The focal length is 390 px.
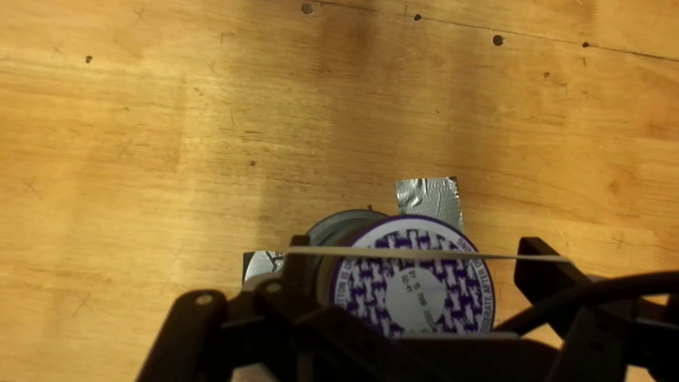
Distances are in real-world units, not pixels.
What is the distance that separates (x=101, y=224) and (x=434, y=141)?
24.7cm

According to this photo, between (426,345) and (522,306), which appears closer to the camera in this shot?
(426,345)

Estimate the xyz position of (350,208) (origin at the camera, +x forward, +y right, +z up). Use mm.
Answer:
(286, 8, -12)

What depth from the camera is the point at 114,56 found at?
28.6 cm

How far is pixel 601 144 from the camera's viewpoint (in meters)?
0.31

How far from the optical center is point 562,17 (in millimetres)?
327

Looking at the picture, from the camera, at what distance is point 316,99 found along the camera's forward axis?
11.62 inches

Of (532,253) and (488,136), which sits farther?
(488,136)

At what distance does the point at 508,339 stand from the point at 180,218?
0.24 m

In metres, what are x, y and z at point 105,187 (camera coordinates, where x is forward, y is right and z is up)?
(0.272, -0.165, 0.004)

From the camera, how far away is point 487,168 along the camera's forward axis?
0.983ft

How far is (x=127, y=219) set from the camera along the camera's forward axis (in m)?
0.27

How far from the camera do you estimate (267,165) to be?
28.5cm

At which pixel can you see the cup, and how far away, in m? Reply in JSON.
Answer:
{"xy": [417, 292], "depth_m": 0.142}

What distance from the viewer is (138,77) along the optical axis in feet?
0.94

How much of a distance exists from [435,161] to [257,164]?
0.13 m

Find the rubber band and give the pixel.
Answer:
[406, 254]

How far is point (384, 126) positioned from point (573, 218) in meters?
0.16

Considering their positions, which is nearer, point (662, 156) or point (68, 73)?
point (68, 73)
